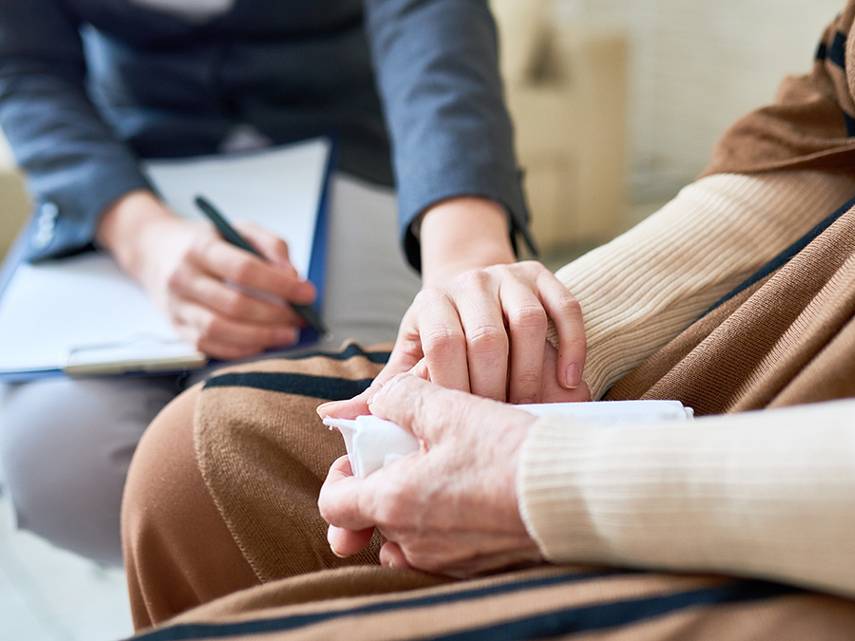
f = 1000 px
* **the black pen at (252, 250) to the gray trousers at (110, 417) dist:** 140 millimeters
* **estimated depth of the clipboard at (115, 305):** 694 millimeters
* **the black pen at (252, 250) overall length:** 129 millimeters
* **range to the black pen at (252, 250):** 666 millimeters
